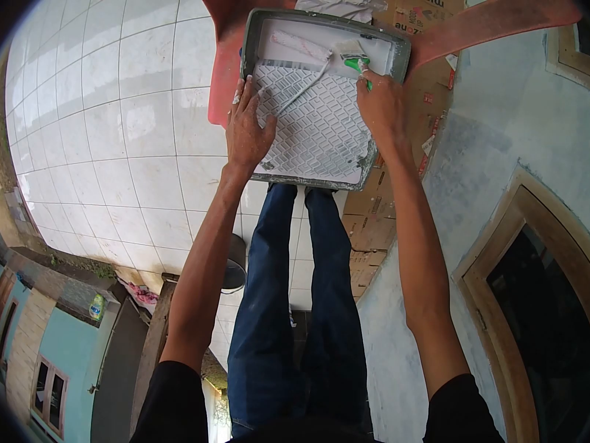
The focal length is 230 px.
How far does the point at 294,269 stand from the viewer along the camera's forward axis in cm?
137.0

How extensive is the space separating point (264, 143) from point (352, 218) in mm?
868

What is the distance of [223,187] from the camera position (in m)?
0.332

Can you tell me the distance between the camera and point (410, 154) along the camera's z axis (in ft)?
0.906

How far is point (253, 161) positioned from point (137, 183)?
0.973 m

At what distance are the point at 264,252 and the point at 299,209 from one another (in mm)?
583

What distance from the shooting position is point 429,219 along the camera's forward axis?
0.893 feet

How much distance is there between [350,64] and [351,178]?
0.261 m

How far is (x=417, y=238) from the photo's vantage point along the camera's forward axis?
271 millimetres

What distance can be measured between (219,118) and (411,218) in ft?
1.299

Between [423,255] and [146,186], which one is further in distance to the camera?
[146,186]

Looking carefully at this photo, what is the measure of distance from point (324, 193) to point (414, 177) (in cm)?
60.1

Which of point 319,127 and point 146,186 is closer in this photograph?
point 319,127

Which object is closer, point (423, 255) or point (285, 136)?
point (423, 255)

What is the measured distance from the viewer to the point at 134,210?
106.3cm

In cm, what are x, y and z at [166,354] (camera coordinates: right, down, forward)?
(-15.9, 16.0, 20.9)

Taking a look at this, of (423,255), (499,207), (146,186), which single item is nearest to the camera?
(423,255)

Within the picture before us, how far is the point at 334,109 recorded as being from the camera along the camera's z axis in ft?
1.330

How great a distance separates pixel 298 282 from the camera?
1.433 m

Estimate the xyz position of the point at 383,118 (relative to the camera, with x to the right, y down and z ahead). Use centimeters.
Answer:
(11.9, -14.1, 27.2)

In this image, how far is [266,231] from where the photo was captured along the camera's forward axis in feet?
2.016

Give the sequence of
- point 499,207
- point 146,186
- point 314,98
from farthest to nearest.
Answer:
point 146,186 > point 499,207 > point 314,98

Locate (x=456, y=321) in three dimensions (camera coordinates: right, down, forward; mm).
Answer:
(582, 362, 606)
